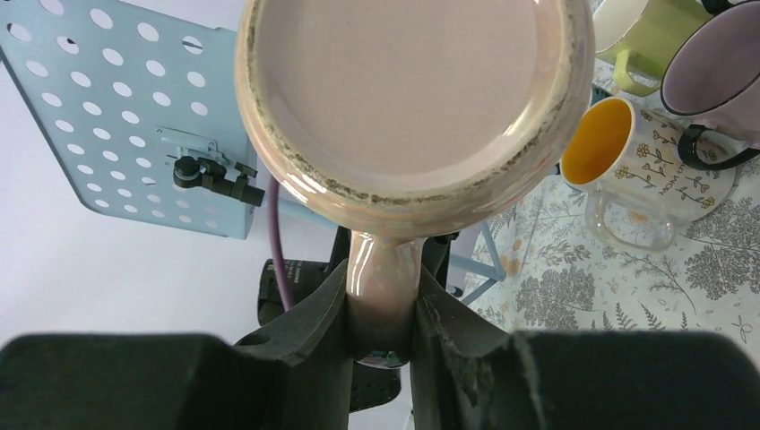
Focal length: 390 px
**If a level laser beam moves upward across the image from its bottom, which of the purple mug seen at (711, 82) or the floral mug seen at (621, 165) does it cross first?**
the floral mug

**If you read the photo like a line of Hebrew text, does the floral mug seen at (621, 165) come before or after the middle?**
before

